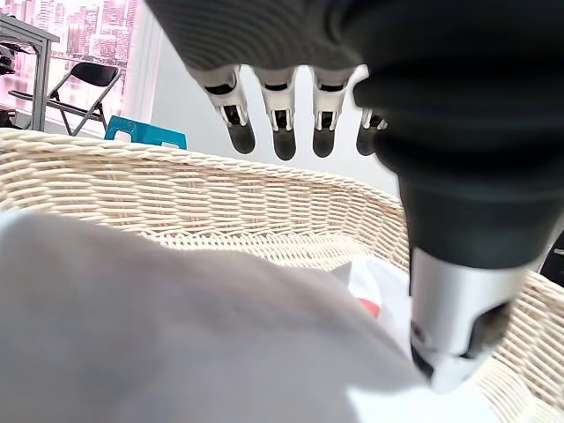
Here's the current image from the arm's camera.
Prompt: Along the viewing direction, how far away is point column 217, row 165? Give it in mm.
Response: 214

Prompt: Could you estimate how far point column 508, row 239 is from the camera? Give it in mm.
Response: 54

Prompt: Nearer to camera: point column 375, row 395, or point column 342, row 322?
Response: point column 375, row 395

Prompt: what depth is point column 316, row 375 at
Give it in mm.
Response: 106

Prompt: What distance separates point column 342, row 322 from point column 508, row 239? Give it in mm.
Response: 85

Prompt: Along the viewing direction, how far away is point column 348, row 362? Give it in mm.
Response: 111

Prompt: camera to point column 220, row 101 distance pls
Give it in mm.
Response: 129

